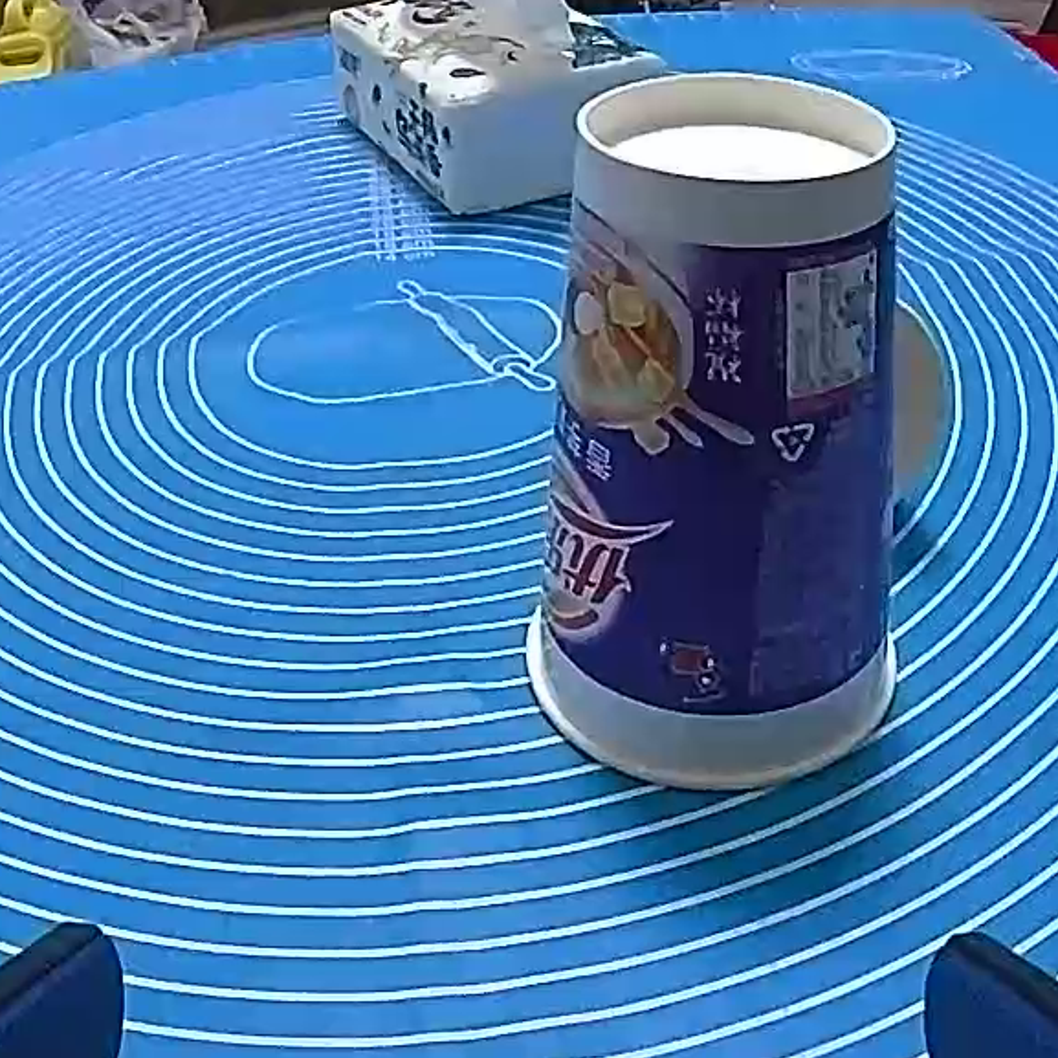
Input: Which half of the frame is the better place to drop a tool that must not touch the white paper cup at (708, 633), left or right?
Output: left
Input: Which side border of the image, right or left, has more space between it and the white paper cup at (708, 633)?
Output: left
